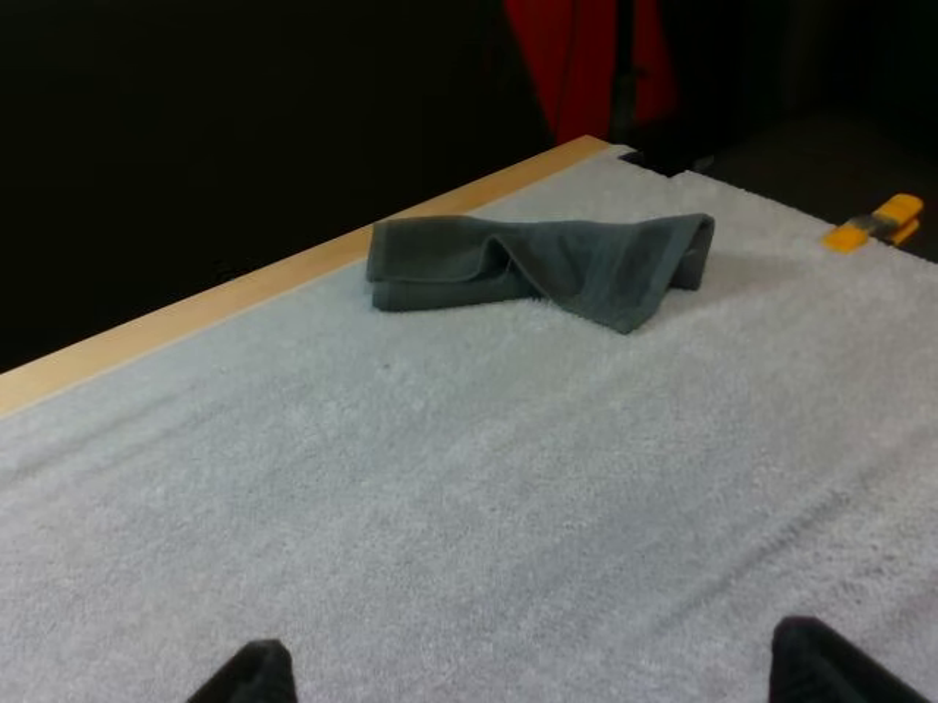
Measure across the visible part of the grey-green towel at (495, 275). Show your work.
Physical span ~ 24.6 cm
Endpoints: (368, 277), (702, 273)
Span in pixels = sqrt((702 - 368)**2 + (277 - 273)**2) = 334 px
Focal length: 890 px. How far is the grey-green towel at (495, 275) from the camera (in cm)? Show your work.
Distance = focal length * physical span / span in pixels = 890 * 24.6 / 334 = 65.6 cm
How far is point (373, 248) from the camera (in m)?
0.690
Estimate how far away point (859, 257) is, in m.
0.658
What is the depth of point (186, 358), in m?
0.622
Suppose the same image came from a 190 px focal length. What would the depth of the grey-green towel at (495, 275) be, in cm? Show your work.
Distance = focal length * physical span / span in pixels = 190 * 24.6 / 334 = 14.0 cm
